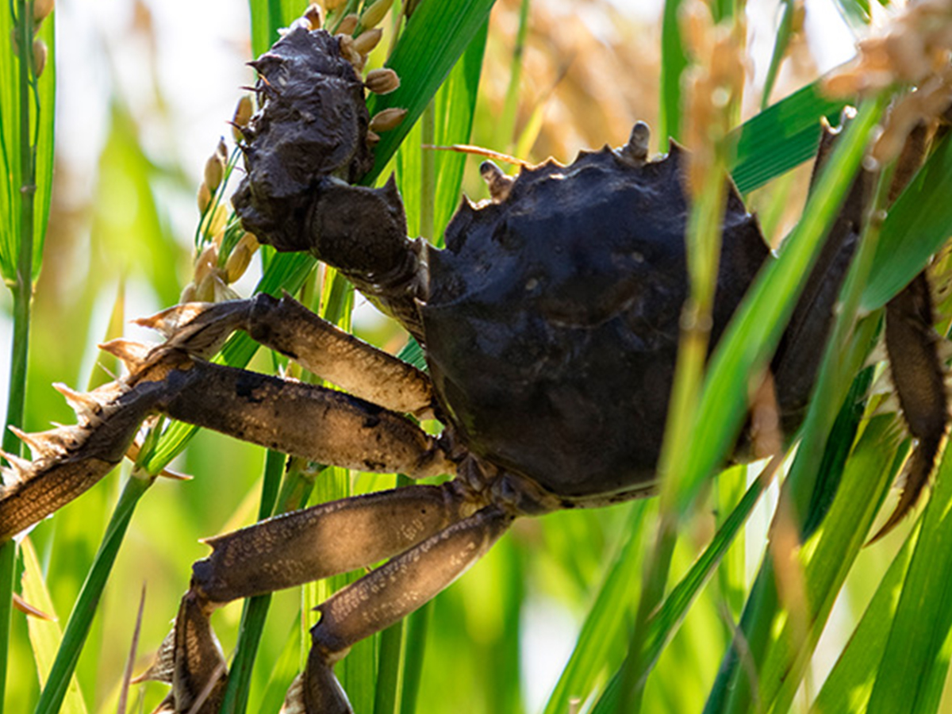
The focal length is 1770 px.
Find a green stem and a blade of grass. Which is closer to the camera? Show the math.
Green stem: at (91, 596), depth ≈ 31.1 cm
Blade of grass: at (765, 316), depth ≈ 22.3 cm
Comparison: 22.3 < 31.1
Answer: blade of grass
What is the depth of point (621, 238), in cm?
35.0
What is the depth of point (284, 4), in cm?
36.0
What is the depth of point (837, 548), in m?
0.306
